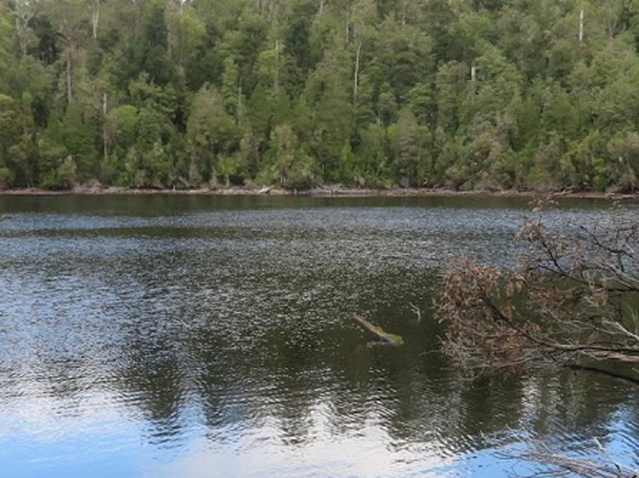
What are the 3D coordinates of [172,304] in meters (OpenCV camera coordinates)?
(-4.45, 1.98, 26.25)

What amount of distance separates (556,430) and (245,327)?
10365 mm

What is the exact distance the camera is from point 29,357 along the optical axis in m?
19.8

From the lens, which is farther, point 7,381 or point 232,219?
point 232,219

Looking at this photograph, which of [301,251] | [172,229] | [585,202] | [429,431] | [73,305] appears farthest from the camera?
[585,202]

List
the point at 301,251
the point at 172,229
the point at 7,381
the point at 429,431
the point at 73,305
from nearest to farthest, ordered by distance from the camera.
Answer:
the point at 429,431 → the point at 7,381 → the point at 73,305 → the point at 301,251 → the point at 172,229

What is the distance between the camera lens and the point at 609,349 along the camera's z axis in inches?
491

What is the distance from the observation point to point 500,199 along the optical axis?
76441mm

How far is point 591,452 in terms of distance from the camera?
1325 cm

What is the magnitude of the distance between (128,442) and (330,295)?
45.7 feet

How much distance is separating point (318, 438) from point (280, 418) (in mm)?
1272

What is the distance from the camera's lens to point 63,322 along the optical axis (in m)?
23.5

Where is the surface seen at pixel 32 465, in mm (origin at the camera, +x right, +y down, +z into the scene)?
(-4309, 3409, 12897)

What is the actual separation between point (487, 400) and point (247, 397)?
14.9 feet

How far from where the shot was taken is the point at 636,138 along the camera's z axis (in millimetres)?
77661

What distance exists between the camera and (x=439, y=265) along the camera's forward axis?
3365 cm

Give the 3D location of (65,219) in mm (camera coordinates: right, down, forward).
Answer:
(-16503, -1230, 56119)

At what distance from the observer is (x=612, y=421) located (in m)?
15.1

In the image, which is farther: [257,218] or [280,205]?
[280,205]

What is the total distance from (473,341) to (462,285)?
3.86 ft

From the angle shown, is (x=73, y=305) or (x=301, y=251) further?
(x=301, y=251)

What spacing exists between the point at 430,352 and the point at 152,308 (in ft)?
30.6

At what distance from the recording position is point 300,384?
1748 cm
